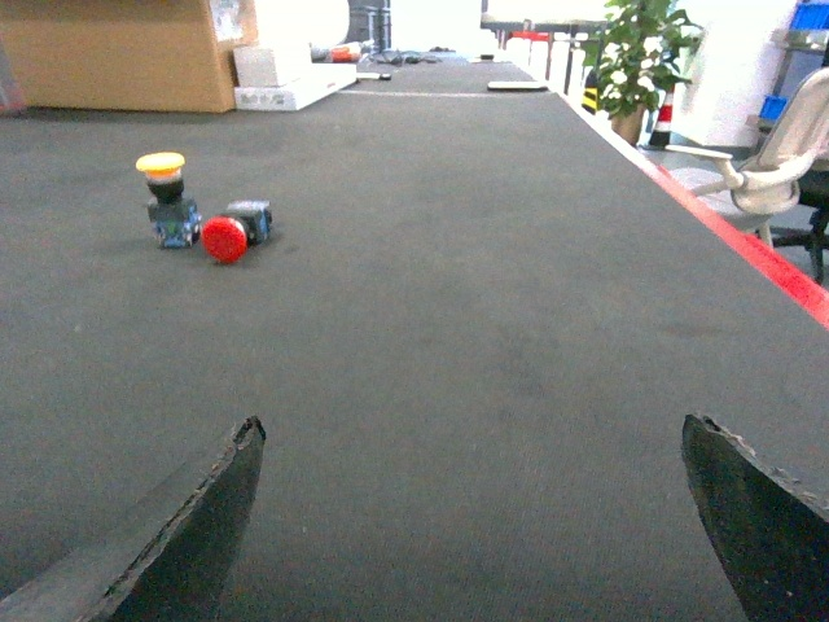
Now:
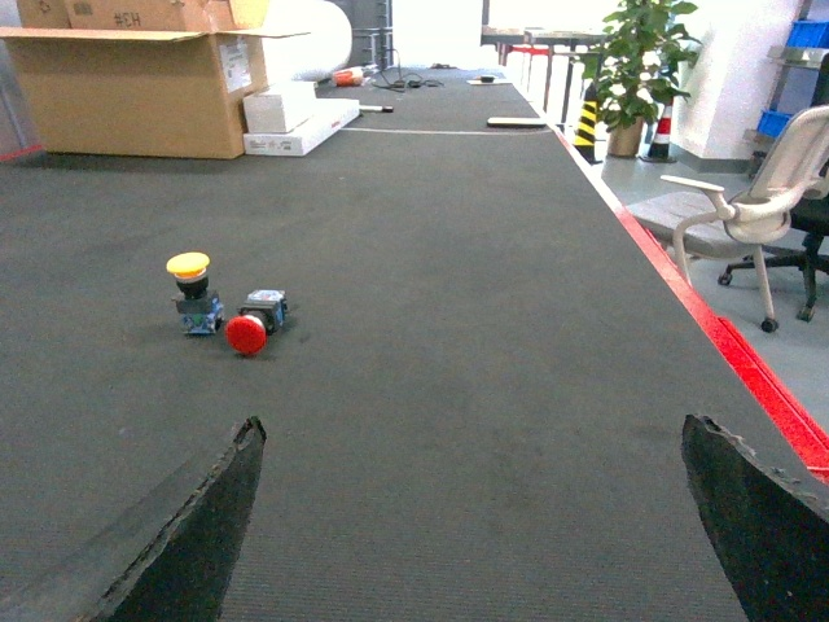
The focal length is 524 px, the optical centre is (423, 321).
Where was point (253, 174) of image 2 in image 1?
[242, 124]
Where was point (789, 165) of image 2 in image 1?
[800, 130]
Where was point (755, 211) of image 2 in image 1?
[764, 180]
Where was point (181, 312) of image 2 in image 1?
[154, 221]
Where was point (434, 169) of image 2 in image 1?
[433, 120]
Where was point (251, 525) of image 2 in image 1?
[219, 411]
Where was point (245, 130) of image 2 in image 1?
[236, 83]
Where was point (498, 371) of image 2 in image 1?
[504, 277]
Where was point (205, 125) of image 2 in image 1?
[193, 75]
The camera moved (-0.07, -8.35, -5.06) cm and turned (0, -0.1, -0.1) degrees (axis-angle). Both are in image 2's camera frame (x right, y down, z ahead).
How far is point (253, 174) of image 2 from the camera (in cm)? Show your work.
In image 1: (242, 124)
Lens distortion: small
Without the rotation = (242, 124) rotated by (0, 0.1, 0.1) degrees = (243, 124)
Disparity in y = 124 − 174 = -50 px
Pixels from centre = 124 − 321 = -197 px
Depth = (focal length × move down − pixels from centre × move ahead) ÷ disparity = (524 × (-8.35) − (-197) × (-5.06)) ÷ (-50) = (-4375.4 − 996.82) ÷ (-50) = -5372.22 ÷ (-50) = 107.4 cm
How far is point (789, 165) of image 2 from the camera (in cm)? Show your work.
In image 1: (800, 130)
Lens distortion: small
Without the rotation = (800, 130) rotated by (0, 0.1, 0.1) degrees = (802, 130)
Disparity in y = 130 − 165 = -35 px
Pixels from centre = 130 − 321 = -191 px
Depth = (focal length × move down − pixels from centre × move ahead) ÷ disparity = (524 × (-8.35) − (-191) × (-5.06)) ÷ (-35) = (-4375.4 − 966.46) ÷ (-35) = -5341.86 ÷ (-35) = 152.6 cm
